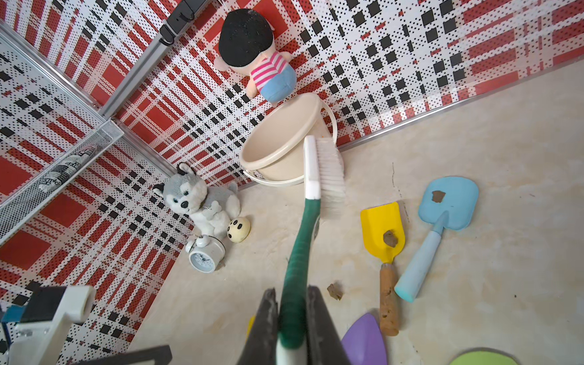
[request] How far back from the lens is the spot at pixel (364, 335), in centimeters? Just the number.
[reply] 30.3
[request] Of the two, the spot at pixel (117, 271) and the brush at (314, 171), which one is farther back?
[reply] spot at pixel (117, 271)
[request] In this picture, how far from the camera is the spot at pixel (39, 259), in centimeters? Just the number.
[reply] 56.1
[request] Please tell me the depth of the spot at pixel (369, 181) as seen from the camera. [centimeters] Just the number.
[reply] 49.0
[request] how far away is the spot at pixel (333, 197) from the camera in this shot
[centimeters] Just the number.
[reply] 15.8
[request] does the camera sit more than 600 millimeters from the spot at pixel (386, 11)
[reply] no
